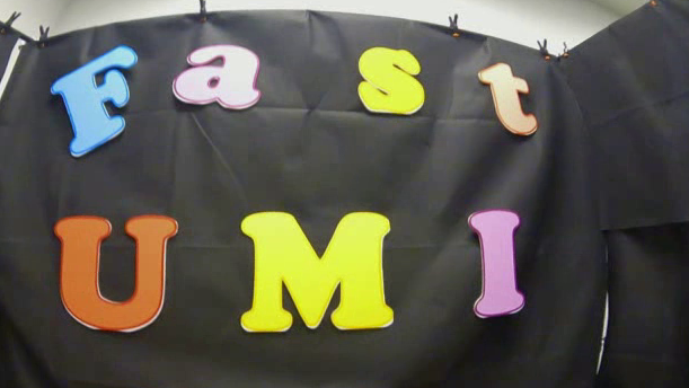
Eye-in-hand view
camera to pixel <12, 176> distance pls
Roughly 0.592 m from the viewpoint.
camera to pixel <185, 151> distance pls
Roughly 0.777 m from the viewpoint.
camera to pixel <345, 227> distance pls
Roughly 0.807 m from the viewpoint.
camera to pixel <231, 184> distance pls
Roughly 0.784 m from the viewpoint.
